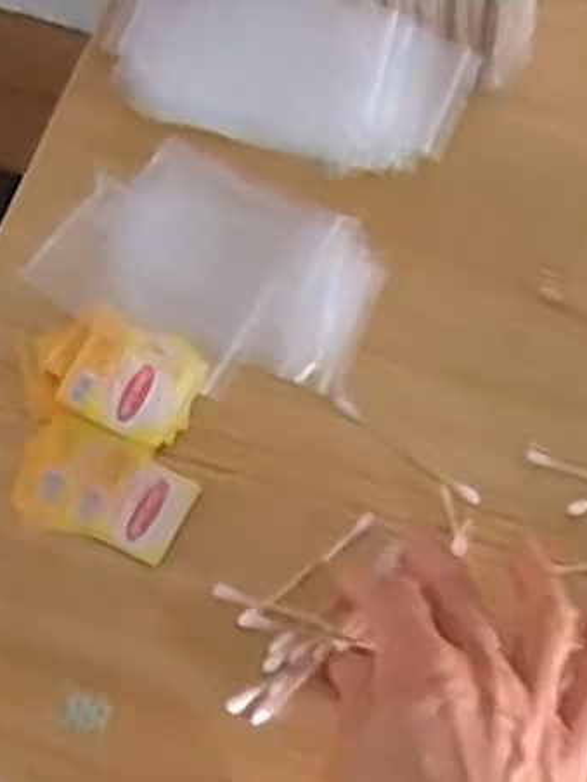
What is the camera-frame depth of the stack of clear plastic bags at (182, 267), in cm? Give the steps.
Edges: (57, 225), (357, 347)
Actual size across the view ≈ 15.5 cm
Size in the image = √((357 − 57)² + (347 − 225)²) = 324 px
Focal length ≈ 1260 px
Depth = focal length × actual size ÷ size in the image = 1260 × 15.5 ÷ 324 = 60.3 cm
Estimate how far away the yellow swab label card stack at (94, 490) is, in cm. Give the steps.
Edges: (22, 453), (181, 525)
Actual size across the view ≈ 7.4 cm
Size in the image = √((181 − 22)² + (525 − 453)²) = 175 px
Depth = focal length × actual size ÷ size in the image = 1260 × 7.4 ÷ 175 = 53.3 cm
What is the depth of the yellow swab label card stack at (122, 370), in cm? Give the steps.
Edges: (38, 339), (192, 408)
Actual size across the view ≈ 7.5 cm
Size in the image = √((192 − 38)² + (408 − 339)²) = 169 px
Depth = focal length × actual size ÷ size in the image = 1260 × 7.5 ÷ 169 = 55.9 cm
